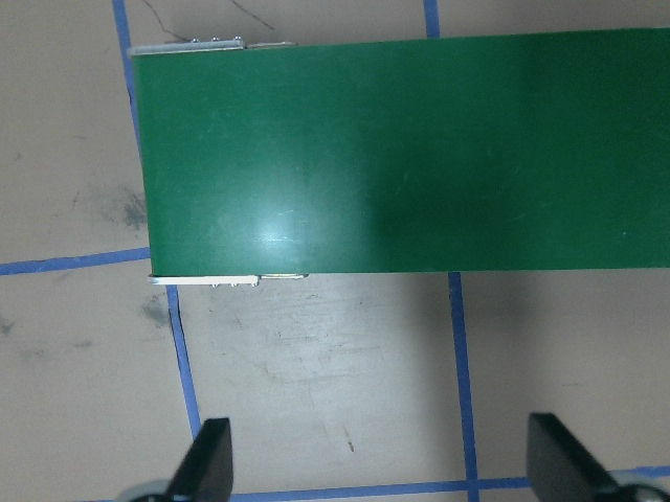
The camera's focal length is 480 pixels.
* **foreground pick, the point at <420, 74> vs the point at <8, 211>:** point at <420, 74>
* **the point at <136, 250> z-depth (cm):** 41.9
* **the point at <442, 434> minus the point at <585, 81> depth (cm):** 10.9
